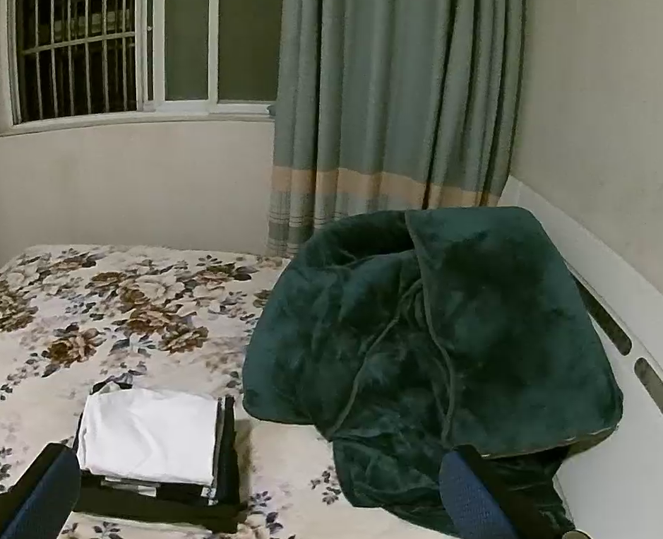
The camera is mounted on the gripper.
Quick one: depth of the spot at (579, 254)?
approximately 0.891 m
How far into the scene is the spot at (195, 133), counting from the camera?
approximately 1.540 m
Distance between the spot at (36, 224) and the spot at (246, 507) please
approximately 1.608 m
how much farther is the spot at (308, 119) compared to the spot at (130, 457)
approximately 0.869 m
Compute the depth of the spot at (245, 335) in camera coordinates.
approximately 1.126 m
How far away does the spot at (36, 224) sit from the point where this was shot?
approximately 1.637 m
